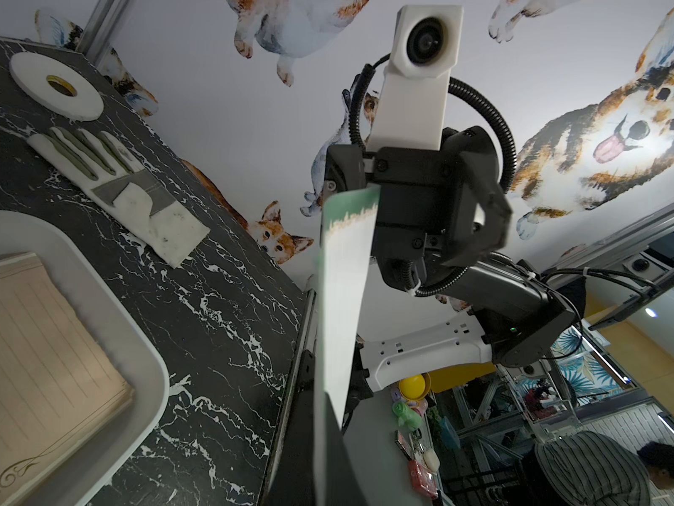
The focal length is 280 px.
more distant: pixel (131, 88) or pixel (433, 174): pixel (131, 88)
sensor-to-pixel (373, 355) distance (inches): 18.9
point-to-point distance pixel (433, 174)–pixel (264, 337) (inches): 18.1
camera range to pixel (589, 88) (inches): 22.2
